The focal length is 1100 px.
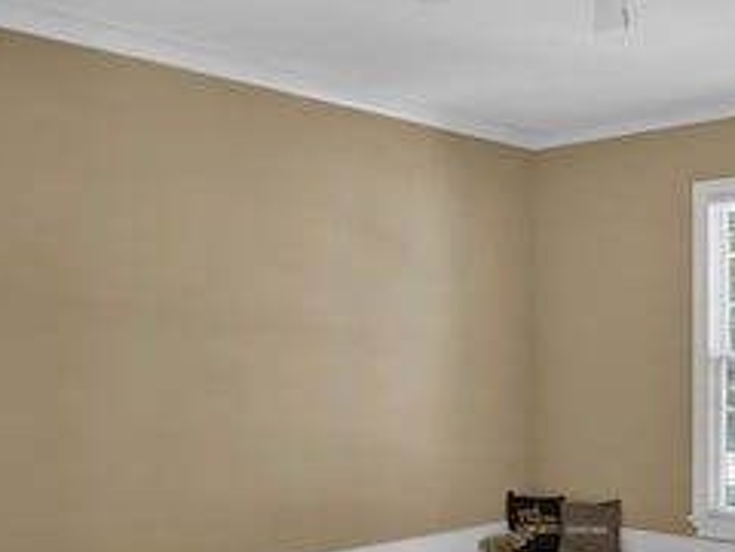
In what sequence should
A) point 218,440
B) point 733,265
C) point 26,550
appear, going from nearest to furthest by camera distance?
1. point 26,550
2. point 218,440
3. point 733,265

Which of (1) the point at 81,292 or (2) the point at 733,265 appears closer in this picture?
(1) the point at 81,292

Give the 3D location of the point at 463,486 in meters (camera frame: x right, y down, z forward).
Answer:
(0.61, 1.35, 6.95)

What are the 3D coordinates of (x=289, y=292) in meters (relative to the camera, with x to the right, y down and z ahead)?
(-0.43, 0.10, 5.91)

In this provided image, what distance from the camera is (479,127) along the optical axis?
23.7 feet

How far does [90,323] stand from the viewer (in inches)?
195

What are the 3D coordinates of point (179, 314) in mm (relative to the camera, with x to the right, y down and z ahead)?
(-928, 193, 5327)

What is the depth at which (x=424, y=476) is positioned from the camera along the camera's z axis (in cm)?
666

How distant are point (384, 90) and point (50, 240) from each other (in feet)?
7.78

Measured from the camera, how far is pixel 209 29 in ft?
17.0

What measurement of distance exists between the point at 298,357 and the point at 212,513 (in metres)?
1.00

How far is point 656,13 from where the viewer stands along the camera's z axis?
5.07m

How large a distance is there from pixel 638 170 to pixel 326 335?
2.41 meters

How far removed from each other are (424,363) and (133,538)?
2.35 meters

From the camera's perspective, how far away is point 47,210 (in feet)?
15.8

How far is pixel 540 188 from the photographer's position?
301 inches

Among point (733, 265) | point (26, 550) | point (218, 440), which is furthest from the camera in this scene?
point (733, 265)

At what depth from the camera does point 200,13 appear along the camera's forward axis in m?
4.96

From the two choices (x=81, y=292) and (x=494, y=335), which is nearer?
(x=81, y=292)

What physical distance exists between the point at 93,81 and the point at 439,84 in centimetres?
207

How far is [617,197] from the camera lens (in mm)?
7239

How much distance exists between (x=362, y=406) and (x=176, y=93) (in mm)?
2071
